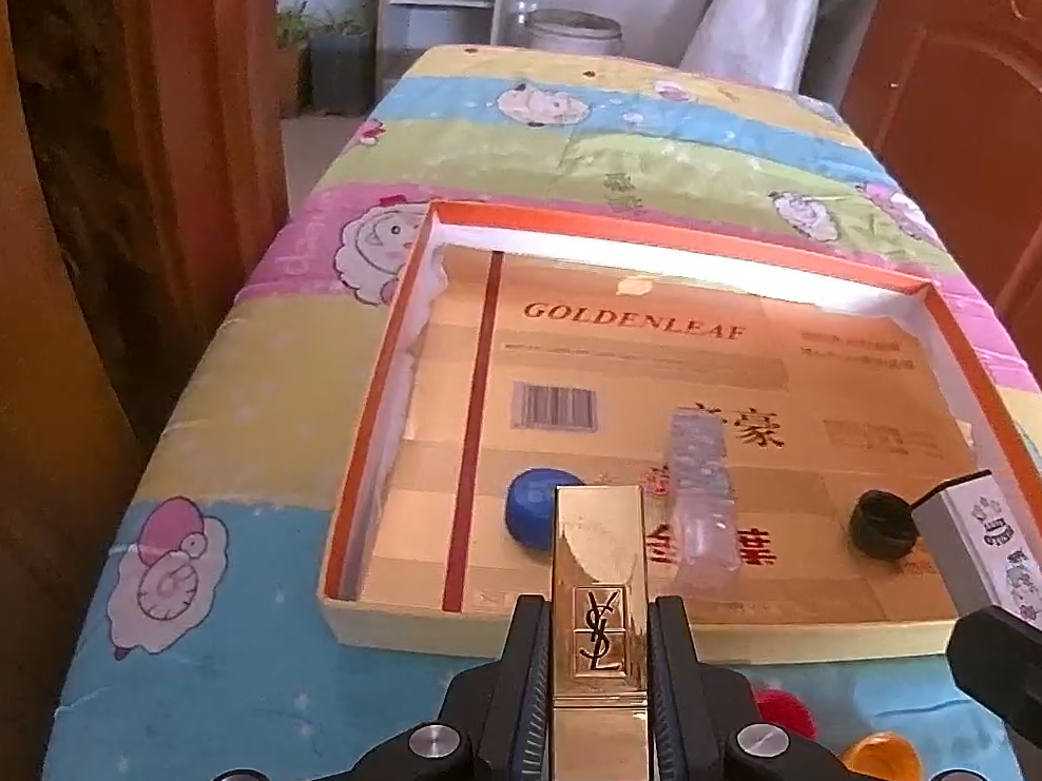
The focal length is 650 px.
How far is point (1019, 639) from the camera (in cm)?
10.1
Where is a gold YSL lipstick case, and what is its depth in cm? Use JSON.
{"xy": [601, 721], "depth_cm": 10.9}
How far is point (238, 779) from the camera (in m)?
0.07
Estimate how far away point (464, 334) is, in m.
0.30
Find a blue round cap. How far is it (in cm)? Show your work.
Pixel: (531, 503)
Opposite edges: (517, 541), (554, 469)
Apparent size = √((554 - 517)² + (541 - 469)²) = 81 px
Real size ≈ 2.8 cm
Depth = focal length · real size / apparent size = 650 · 2.8 / 81 = 22.5 cm
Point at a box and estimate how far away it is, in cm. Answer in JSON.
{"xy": [425, 569], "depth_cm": 20.7}
